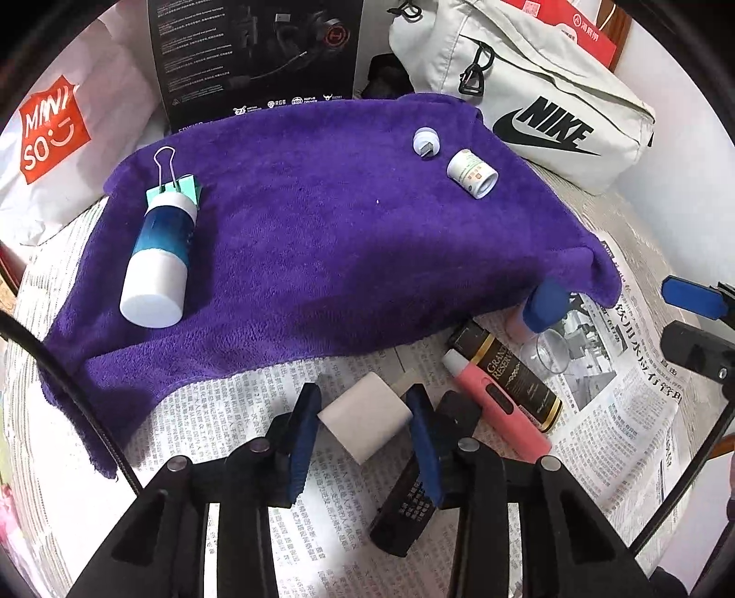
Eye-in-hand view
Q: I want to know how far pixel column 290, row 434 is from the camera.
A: Pixel column 290, row 434 sits about 8.2 cm away.
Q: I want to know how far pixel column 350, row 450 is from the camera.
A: Pixel column 350, row 450 sits about 9.2 cm away.
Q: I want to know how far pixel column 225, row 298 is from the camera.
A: Pixel column 225, row 298 sits about 13.8 cm away.
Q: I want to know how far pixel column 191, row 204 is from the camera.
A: Pixel column 191, row 204 sits about 13.8 cm away.
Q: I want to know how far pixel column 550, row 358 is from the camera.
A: Pixel column 550, row 358 sits about 14.6 cm away.
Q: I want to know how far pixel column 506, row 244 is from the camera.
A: Pixel column 506, row 244 sits about 17.6 cm away.
